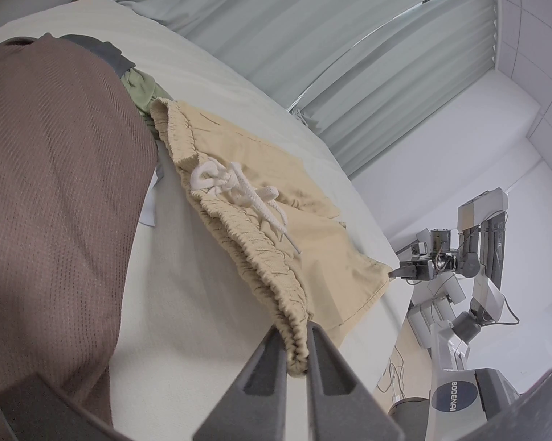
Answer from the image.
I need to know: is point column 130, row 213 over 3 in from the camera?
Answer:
Yes
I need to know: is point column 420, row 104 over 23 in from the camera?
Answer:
Yes
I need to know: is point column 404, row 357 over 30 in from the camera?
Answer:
Yes
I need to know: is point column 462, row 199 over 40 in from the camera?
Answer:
Yes
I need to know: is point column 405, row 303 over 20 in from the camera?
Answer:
Yes
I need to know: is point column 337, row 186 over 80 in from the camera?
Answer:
No
